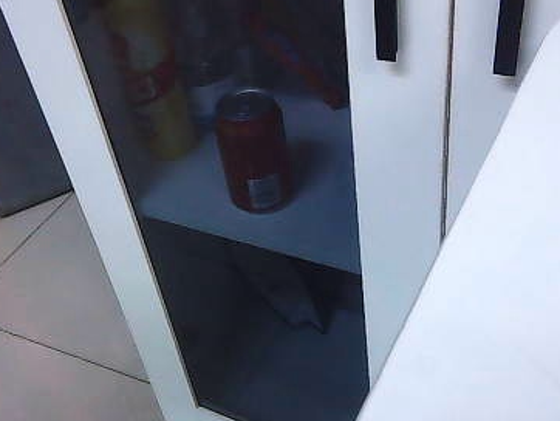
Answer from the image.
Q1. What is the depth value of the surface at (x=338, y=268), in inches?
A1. approx. 26.0 in

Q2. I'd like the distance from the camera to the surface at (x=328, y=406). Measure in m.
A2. approx. 0.845 m

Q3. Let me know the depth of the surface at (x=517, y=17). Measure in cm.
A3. approx. 40.0 cm

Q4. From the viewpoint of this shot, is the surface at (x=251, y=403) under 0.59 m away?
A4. no

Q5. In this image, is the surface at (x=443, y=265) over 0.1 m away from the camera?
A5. yes

